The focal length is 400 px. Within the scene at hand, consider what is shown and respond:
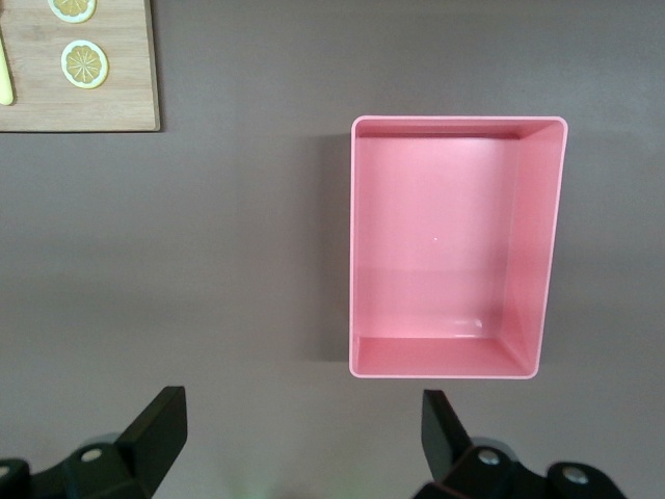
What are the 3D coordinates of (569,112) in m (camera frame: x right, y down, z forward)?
(0.314, -0.185, 0.532)

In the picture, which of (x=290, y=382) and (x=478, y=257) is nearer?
(x=478, y=257)

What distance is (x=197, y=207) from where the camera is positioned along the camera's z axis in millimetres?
572

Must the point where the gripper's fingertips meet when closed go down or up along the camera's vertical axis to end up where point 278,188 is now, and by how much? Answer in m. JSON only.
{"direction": "up", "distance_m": 0.147}

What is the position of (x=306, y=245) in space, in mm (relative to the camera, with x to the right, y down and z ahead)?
(-42, -8, 580)

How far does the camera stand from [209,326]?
610 millimetres

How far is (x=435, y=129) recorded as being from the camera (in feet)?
1.646

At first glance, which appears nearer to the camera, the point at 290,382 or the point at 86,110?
the point at 86,110

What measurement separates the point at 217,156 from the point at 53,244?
28.3cm

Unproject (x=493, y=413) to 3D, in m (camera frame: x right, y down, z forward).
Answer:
(0.249, 0.256, 0.630)

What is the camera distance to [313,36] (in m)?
0.520

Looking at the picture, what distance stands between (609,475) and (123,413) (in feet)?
2.616

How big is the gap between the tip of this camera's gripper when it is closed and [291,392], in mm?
498

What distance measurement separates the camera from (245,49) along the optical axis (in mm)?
525

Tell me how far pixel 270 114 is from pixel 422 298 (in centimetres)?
33.7

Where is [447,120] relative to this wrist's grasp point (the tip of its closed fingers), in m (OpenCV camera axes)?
(0.134, -0.204, 0.278)

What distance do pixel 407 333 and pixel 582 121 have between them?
378mm

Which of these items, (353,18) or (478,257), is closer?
(353,18)

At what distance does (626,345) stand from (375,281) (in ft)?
1.288

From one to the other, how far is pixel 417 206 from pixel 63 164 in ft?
1.645

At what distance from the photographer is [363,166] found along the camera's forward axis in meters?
0.552

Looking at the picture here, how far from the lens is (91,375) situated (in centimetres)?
63.3

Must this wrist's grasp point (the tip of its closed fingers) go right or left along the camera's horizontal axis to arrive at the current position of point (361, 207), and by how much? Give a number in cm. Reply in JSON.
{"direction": "right", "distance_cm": 4.7}

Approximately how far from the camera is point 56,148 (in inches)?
21.98

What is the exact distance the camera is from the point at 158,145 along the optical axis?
55.5 cm
